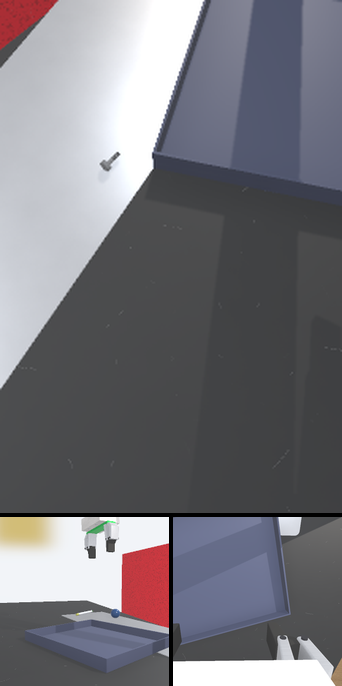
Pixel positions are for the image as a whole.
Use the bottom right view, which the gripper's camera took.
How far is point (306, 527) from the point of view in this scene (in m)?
0.358

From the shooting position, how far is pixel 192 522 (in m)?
0.295

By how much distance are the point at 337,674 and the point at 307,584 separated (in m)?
1.942

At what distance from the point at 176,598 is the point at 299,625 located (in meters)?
0.315

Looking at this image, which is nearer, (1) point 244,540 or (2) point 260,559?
(1) point 244,540

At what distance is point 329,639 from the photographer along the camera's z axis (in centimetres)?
49.0

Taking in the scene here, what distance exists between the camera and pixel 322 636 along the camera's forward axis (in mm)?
479

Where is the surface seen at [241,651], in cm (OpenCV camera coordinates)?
(-4.3, 13.3, 43.6)

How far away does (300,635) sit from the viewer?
1.515 ft

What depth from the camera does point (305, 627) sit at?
45.5 cm

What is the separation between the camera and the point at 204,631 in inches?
15.11

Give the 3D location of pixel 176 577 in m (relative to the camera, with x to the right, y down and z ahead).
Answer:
(-0.169, -0.050, 0.324)

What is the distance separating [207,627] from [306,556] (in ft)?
0.918

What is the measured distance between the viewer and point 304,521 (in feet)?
1.155

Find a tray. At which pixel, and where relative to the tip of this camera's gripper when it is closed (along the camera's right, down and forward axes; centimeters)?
(204, 572), offset (-8.4, -9.0, 19.3)

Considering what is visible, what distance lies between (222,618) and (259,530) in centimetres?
21.1
